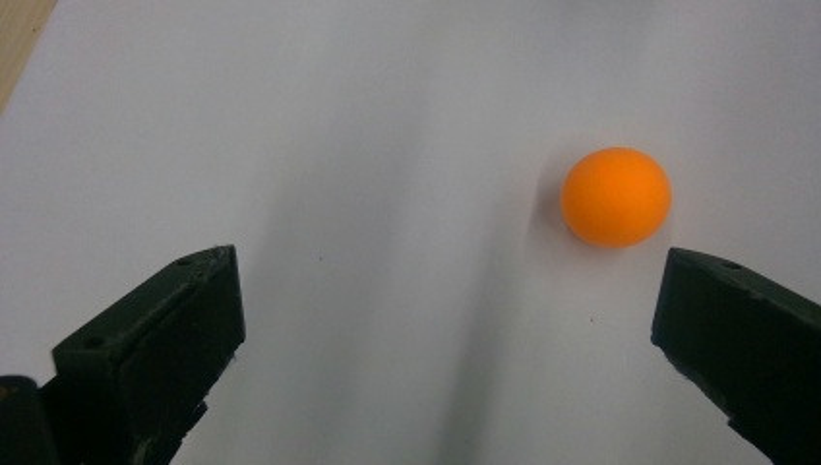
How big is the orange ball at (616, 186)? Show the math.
True size ≈ 3.8 cm
Endpoints: (616, 148), (616, 247)
Size in pixels = 247 - 148 = 99 px
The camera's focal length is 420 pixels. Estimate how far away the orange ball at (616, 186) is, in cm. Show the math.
Distance = focal length * true size / size in pixels = 420 * 3.8 / 99 = 16.1 cm
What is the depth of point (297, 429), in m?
0.195
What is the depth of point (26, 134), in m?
0.268
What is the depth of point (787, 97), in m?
0.188
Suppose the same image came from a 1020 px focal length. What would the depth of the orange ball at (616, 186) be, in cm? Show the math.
Distance = focal length * true size / size in pixels = 1020 * 3.8 / 99 = 39.2 cm
